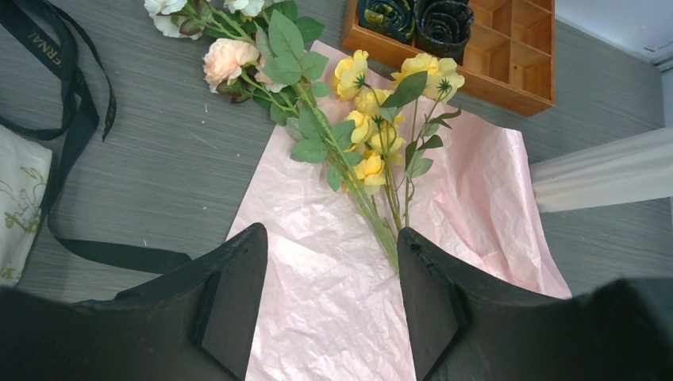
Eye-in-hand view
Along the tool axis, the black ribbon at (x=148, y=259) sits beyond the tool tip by 9.3 cm.
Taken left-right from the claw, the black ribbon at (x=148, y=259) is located 19.4 cm to the left.
